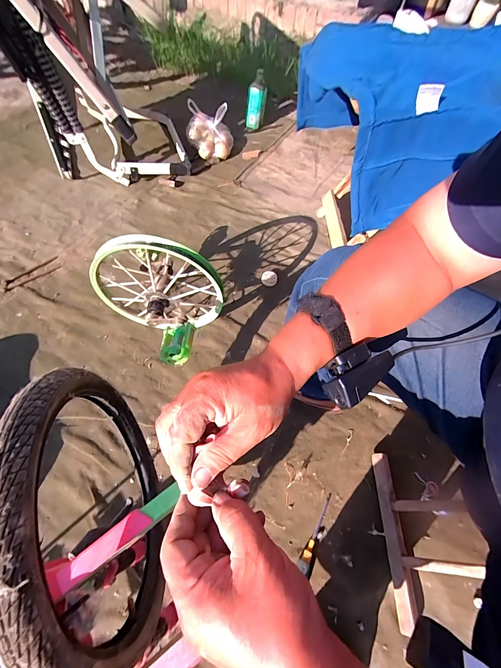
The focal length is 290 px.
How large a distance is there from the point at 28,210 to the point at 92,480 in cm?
97.9

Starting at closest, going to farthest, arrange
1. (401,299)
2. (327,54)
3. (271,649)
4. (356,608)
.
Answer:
(271,649), (401,299), (356,608), (327,54)

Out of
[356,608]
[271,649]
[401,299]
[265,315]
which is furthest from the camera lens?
[265,315]

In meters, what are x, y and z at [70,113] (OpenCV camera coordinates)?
(-0.568, -0.687, 0.925)

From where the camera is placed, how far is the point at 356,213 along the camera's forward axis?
2.286ft

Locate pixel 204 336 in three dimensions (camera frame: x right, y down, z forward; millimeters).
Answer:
(-136, 12, 845)

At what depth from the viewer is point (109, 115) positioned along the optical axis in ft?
3.130

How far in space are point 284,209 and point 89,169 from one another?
2.684 feet

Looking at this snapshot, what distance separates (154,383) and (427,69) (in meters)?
0.902

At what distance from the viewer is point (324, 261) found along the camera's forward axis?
387mm

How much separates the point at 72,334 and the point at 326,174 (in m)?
1.237

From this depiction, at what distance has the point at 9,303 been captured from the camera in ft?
2.709

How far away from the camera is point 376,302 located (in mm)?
277

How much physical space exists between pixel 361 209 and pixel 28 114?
1.601 m

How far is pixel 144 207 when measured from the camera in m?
1.127

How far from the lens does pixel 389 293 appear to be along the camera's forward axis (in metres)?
0.278

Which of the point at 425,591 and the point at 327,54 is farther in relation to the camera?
the point at 327,54

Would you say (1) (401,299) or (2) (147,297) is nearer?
(1) (401,299)

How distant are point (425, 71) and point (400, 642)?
3.642 feet

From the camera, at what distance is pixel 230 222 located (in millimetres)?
1106

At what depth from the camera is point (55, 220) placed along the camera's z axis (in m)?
1.027

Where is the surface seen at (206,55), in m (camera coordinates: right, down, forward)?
(-0.270, -1.683, 1.821)
